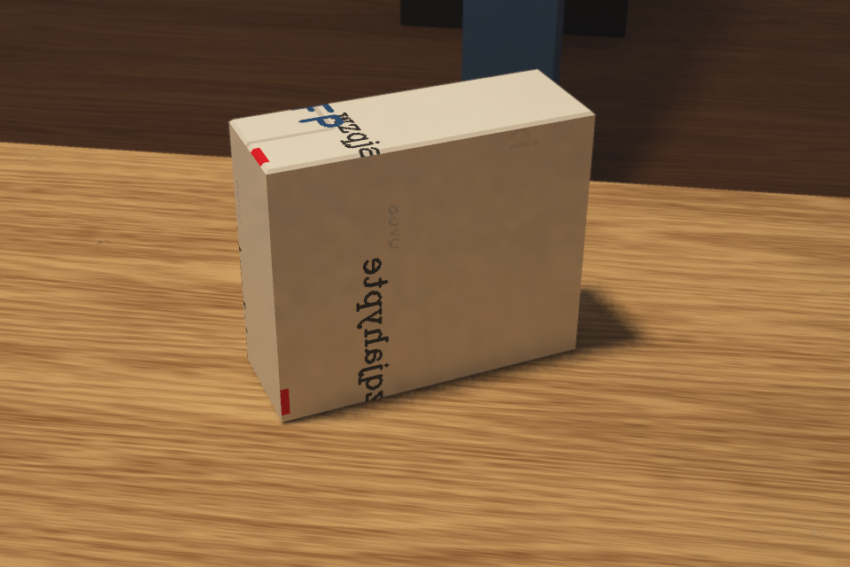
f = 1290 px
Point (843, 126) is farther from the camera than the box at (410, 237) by 64.7 inches.
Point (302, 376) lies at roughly 12.4 inches from the camera.
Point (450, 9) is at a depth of 89.1 inches.
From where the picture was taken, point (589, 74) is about 83.2 inches away.
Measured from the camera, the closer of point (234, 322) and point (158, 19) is point (234, 322).
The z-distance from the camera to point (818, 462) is 12.2 inches.
